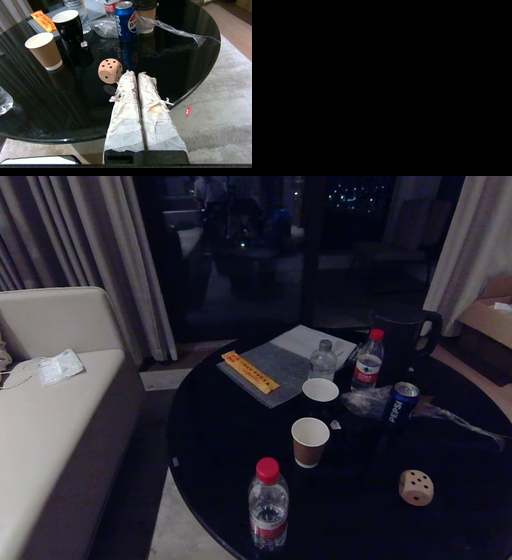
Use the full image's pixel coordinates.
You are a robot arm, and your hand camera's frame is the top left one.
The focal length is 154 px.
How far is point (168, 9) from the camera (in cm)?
68.1
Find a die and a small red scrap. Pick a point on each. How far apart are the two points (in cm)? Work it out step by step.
Die: pixel (110, 70), depth ≈ 38.7 cm
Small red scrap: pixel (187, 111), depth ≈ 82.0 cm
Offset across the image ≈ 41.8 cm
Depth offset = 82.0 − 38.7 = 43.3 cm
Distance = √(offset across the image² + depth offset²) = √(41.8² + 43.3²) = 60.2 cm
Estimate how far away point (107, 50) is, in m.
0.535
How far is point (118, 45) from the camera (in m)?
0.548
